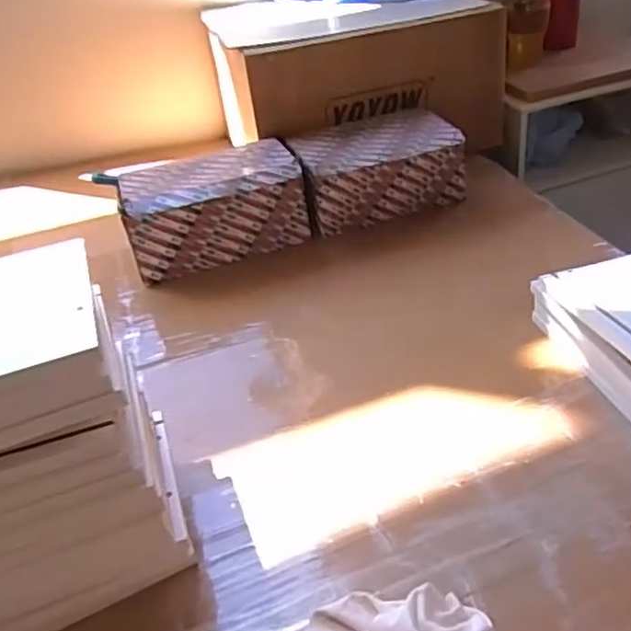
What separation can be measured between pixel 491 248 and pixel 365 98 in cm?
31.7

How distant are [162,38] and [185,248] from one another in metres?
0.520

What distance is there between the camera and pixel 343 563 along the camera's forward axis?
53.7 centimetres

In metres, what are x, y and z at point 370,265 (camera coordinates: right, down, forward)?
(0.079, -0.072, 0.948)

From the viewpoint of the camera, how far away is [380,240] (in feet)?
3.182

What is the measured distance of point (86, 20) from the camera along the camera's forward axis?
1178 millimetres

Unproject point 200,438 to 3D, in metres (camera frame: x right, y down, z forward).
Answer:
(-0.112, 0.120, 0.681)

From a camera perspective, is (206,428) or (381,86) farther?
(381,86)

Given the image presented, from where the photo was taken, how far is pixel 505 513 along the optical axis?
560 mm

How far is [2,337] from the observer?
42.3cm

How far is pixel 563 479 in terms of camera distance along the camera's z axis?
58.3 centimetres

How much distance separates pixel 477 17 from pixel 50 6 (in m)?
0.735

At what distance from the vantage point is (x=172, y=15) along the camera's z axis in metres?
1.168

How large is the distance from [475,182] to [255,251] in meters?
0.368

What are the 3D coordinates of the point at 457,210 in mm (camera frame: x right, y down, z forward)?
(216, -160, 995)

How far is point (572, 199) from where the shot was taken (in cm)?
145.1

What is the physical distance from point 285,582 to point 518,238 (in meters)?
0.587

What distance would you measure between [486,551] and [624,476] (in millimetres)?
149

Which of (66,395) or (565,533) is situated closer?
(66,395)

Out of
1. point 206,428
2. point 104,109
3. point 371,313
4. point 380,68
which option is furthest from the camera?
point 104,109

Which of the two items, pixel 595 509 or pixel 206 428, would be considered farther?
pixel 206 428

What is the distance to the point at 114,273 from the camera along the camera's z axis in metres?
0.935

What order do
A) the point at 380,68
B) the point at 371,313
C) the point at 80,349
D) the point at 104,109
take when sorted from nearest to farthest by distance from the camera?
the point at 80,349 < the point at 371,313 < the point at 380,68 < the point at 104,109
